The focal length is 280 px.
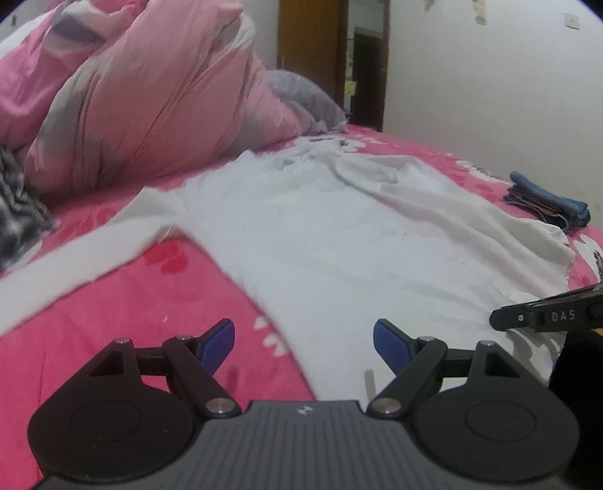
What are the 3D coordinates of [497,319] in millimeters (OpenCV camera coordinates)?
(159, 51, 186)

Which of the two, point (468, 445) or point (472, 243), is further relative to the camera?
point (472, 243)

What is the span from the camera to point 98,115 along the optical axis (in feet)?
1.151

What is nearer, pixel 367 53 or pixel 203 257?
pixel 203 257

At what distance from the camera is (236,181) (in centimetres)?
46.8

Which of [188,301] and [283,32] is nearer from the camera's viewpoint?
[188,301]

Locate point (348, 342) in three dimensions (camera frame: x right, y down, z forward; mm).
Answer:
(32, 60, 190)

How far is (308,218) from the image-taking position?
35.8cm

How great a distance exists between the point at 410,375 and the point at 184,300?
20.4 cm

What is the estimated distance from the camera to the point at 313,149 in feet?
1.977

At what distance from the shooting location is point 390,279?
0.250m

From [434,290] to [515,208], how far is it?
396 mm

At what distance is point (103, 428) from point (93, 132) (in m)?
0.536

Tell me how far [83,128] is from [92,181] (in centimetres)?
14.1

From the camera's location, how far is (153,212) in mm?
369

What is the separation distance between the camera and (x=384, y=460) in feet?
0.140

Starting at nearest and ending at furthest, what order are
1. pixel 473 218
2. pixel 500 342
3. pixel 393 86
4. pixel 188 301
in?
pixel 500 342 < pixel 188 301 < pixel 473 218 < pixel 393 86

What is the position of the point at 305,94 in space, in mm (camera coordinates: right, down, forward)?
(10, -533, 823)

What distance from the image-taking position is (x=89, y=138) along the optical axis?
375 millimetres

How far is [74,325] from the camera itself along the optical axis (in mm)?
185

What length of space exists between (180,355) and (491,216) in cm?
37.9

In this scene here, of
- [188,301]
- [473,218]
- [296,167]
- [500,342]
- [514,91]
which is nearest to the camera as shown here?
[500,342]

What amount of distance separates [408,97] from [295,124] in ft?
4.553
